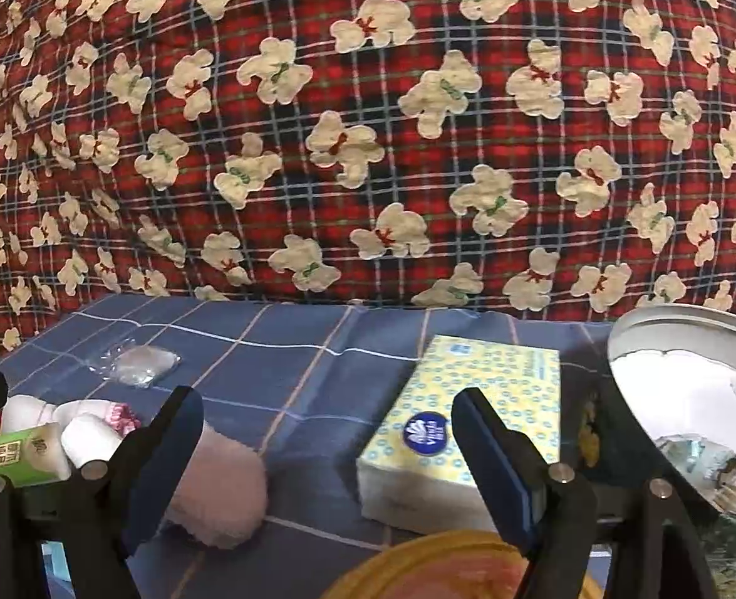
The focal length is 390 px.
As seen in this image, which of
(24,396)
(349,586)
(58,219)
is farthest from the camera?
(58,219)

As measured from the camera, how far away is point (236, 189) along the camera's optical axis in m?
0.37

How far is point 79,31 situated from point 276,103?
1.069 feet

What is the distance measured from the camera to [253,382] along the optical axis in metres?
0.30

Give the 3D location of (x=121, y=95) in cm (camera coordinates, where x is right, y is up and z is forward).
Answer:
(-28.3, 24.1, 33.6)

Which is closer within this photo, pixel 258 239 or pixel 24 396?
pixel 24 396

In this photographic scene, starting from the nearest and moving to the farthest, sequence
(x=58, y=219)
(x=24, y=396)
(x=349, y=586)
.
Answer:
(x=349, y=586)
(x=24, y=396)
(x=58, y=219)

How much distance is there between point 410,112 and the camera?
31.8 centimetres

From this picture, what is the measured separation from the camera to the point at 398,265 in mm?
393

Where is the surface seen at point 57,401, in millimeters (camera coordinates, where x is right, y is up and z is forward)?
(-270, -94, 249)

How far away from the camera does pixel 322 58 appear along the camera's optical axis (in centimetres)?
30.2

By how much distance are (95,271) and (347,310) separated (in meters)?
0.41

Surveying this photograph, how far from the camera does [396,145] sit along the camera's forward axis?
1.099 feet

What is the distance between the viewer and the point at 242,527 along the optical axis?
0.15 m

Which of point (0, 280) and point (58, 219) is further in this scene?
point (0, 280)

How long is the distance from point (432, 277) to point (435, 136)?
14.3cm

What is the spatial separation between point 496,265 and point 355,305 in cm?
15.9

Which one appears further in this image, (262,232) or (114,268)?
(114,268)

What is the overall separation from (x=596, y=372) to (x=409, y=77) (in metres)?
0.31

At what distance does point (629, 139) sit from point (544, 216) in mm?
131

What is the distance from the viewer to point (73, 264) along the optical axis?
50.0 centimetres

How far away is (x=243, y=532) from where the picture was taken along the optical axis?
15.0cm

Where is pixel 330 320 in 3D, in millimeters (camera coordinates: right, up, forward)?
(-39, -22, 399)
